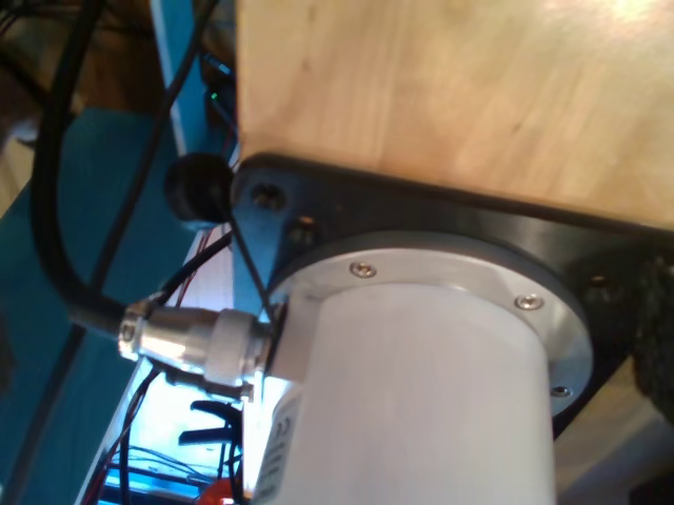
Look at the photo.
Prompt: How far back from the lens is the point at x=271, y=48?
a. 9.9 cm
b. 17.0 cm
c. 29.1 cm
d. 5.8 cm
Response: b

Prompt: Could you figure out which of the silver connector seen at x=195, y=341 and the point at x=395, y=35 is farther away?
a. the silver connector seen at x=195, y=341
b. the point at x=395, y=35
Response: a

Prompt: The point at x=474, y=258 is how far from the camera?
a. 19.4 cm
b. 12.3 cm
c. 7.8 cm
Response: a

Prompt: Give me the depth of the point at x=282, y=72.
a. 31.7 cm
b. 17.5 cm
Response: b

